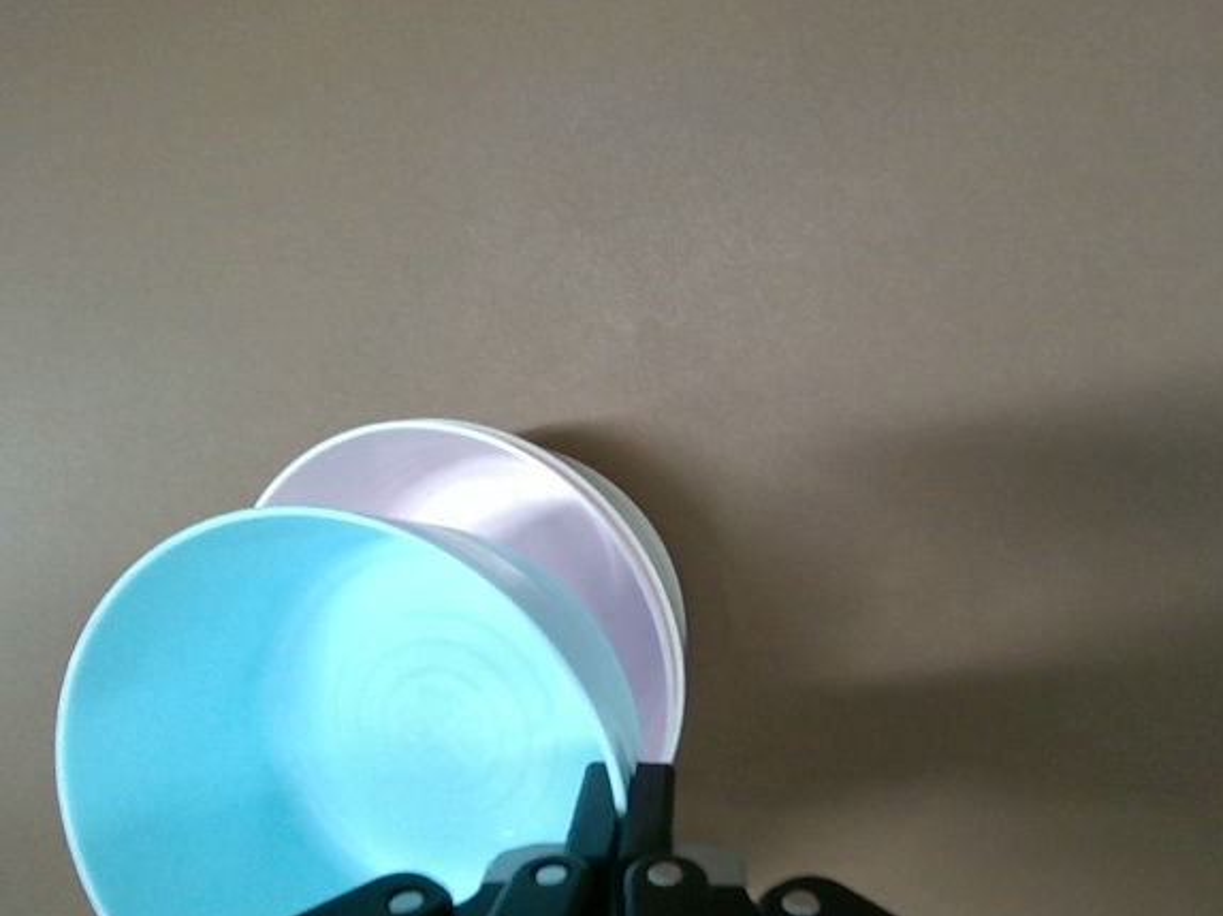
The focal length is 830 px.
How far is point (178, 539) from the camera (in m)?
0.153
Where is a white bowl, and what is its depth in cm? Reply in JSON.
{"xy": [664, 586], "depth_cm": 22.1}
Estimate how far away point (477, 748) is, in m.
0.191
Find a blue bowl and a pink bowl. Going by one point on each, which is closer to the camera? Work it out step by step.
Blue bowl: at (340, 733), depth ≈ 19.3 cm
Pink bowl: at (500, 513), depth ≈ 23.4 cm
Comparison: 19.3 < 23.4
Closer: blue bowl
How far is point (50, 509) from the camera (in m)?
0.286
